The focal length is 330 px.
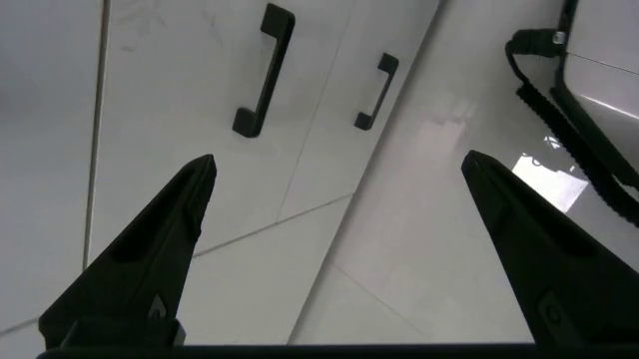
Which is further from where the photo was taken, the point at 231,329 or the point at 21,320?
the point at 231,329

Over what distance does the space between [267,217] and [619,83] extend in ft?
1.594

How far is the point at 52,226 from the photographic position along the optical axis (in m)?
0.205

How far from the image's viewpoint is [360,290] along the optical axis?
0.743 meters

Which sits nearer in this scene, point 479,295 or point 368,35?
point 368,35

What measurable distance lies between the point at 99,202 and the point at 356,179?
0.345 metres

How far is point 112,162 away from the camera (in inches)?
8.32

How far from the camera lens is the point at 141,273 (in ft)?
0.242

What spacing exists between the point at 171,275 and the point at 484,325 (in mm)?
666

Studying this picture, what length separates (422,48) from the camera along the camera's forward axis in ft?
1.580

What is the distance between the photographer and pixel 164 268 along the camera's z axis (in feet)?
0.273

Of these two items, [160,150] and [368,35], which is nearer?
[160,150]

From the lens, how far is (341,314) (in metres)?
0.780

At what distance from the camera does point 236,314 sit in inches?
17.13

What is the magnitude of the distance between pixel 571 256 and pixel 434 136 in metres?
0.555

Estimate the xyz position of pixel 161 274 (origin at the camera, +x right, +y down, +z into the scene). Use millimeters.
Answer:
(-40, 22, 82)

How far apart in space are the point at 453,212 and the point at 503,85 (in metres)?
0.232

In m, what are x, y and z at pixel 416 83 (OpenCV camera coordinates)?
(0.146, -0.154, 0.493)

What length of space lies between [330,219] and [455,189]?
10.02 inches

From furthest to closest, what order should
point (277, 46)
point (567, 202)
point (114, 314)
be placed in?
1. point (567, 202)
2. point (277, 46)
3. point (114, 314)

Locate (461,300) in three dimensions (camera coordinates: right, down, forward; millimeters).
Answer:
(270, 219, 623)

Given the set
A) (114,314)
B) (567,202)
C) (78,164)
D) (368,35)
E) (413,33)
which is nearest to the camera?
(114,314)

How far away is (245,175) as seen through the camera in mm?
309
